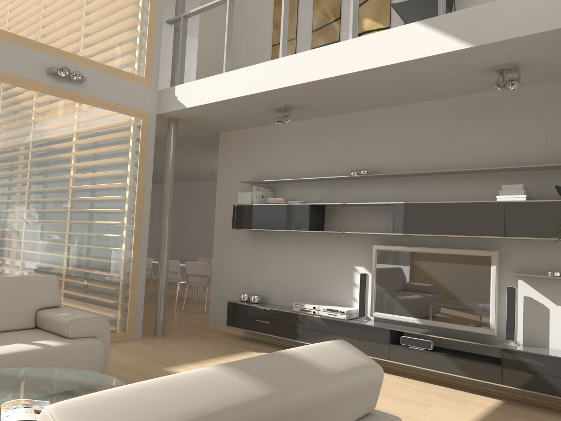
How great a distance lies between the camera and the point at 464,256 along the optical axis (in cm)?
442

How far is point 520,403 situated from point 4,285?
4.27 meters

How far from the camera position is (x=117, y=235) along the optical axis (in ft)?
18.2

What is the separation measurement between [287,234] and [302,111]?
1.48 m

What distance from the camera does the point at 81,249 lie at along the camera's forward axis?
5205 millimetres

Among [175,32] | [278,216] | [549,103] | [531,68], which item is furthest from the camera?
[175,32]

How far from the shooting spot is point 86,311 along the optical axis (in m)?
5.25

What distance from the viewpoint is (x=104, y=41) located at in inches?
213

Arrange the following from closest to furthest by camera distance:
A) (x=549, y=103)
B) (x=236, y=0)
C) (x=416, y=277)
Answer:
(x=549, y=103) < (x=416, y=277) < (x=236, y=0)

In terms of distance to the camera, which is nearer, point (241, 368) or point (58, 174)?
point (241, 368)

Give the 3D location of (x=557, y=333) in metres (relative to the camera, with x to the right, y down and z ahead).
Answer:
(2.27, 1.00, 3.98)

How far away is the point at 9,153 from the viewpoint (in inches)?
183

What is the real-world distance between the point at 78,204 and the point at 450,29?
13.0 feet

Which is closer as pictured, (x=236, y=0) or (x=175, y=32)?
(x=175, y=32)

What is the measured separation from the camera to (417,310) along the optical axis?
4.67 metres

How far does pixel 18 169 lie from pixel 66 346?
2.10 meters

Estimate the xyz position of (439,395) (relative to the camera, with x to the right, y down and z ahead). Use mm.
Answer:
(1341, 1563, 4107)

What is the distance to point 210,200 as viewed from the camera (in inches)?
492

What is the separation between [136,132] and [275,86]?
1.95m

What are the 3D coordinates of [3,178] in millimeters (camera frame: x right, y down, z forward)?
(-2628, -299, 4611)

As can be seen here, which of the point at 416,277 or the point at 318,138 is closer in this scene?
the point at 416,277

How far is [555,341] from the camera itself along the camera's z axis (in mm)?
3984

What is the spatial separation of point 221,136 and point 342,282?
2.78 metres
